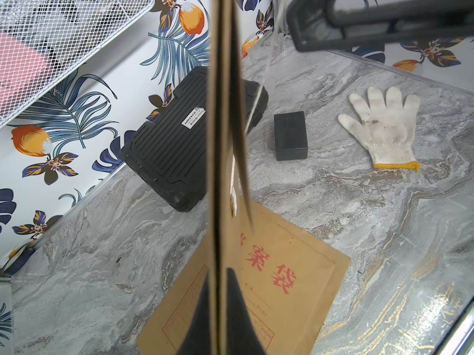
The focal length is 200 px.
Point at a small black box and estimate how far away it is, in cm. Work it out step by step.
Position in the image: (291, 139)
Opposite edges: (288, 113), (292, 159)
Size in the image = sqrt((292 - 288)^2 + (159 - 113)^2) = 46 px
True size: about 10.9 cm
Depth = focal length * true size / size in the image = 200 * 10.9 / 46 = 47.4 cm
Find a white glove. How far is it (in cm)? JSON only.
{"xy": [385, 133], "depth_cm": 43.0}
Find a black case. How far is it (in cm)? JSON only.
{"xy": [162, 153], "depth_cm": 50.0}
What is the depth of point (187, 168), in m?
0.457
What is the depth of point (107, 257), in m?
0.499
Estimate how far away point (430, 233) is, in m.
0.340
